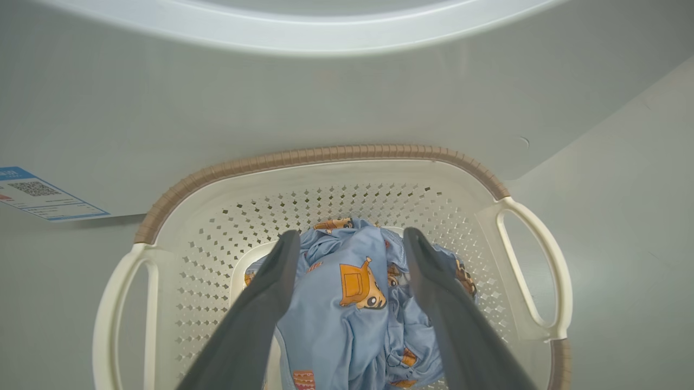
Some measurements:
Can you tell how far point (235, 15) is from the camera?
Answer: 0.129 metres, roughly.
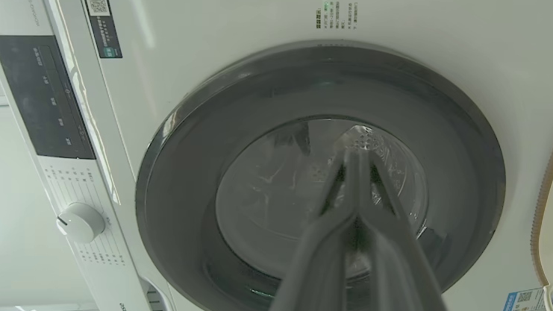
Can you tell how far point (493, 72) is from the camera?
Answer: 0.400 metres, roughly.
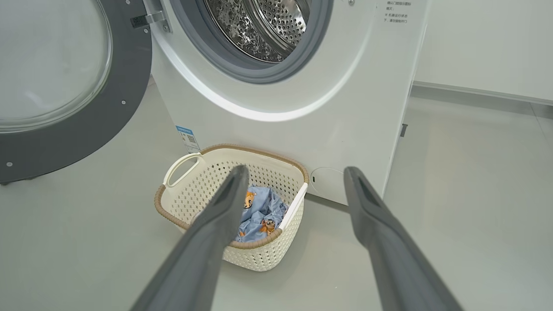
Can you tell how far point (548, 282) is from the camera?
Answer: 0.387 metres, roughly.
